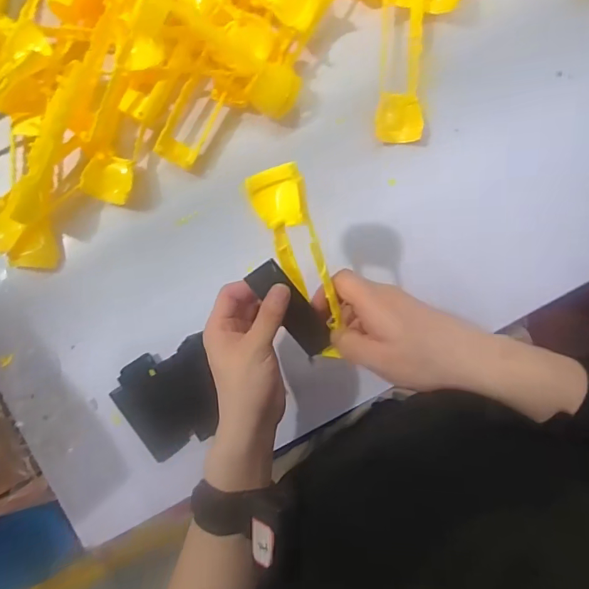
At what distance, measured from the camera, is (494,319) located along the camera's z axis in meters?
0.481

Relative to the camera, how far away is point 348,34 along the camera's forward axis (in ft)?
1.627

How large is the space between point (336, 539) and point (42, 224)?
429 mm

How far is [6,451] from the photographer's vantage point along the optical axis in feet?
1.535

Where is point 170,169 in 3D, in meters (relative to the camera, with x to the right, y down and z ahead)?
(-0.137, -0.139, 0.497)

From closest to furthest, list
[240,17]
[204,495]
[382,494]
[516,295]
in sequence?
[382,494] → [204,495] → [240,17] → [516,295]

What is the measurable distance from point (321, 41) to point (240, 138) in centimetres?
13.7

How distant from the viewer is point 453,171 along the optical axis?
492mm

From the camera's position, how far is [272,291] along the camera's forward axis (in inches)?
14.13

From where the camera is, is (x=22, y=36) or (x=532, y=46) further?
(x=532, y=46)

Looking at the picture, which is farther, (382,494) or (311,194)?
(311,194)

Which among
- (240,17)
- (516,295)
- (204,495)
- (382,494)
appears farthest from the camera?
(516,295)

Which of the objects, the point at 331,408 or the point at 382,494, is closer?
the point at 382,494

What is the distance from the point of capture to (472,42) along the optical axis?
1.597 ft

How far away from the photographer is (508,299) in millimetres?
481

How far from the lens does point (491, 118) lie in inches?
19.59

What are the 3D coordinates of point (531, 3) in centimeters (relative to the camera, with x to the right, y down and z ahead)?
(25.5, -31.3, 49.0)

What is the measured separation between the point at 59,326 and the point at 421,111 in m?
0.460

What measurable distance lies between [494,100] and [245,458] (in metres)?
0.452

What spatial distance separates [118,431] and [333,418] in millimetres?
237

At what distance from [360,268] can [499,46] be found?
0.281 m

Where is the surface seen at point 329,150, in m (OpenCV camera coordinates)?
(0.040, -0.160, 0.503)

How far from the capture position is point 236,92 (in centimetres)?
47.8
